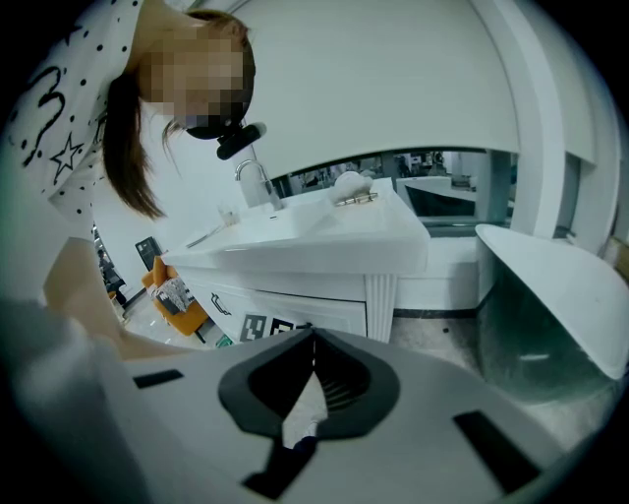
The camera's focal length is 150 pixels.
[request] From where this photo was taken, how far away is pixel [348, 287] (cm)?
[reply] about 25.3 cm
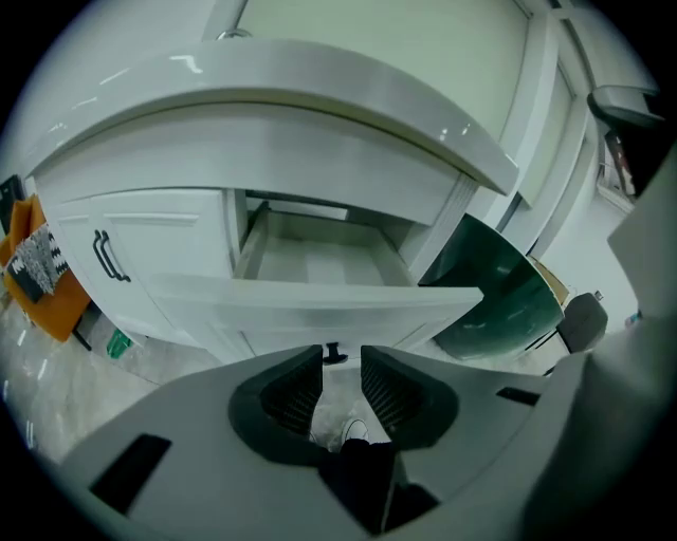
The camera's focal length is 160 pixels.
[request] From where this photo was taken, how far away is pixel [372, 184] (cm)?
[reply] about 17.7 cm
